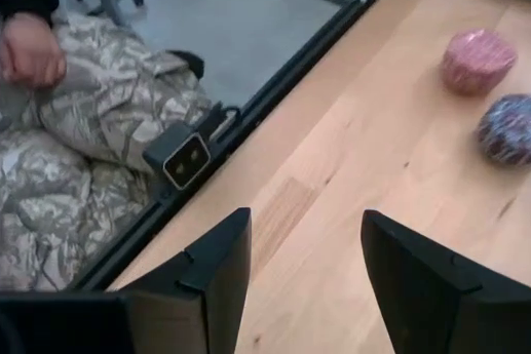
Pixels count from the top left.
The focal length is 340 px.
The purple holder at (524, 128) is on the left or the right of the end effector?
right

How far forward is the purple holder at (524, 128), measured from the fingertips along where the gripper points? Give it in m.
0.174 metres

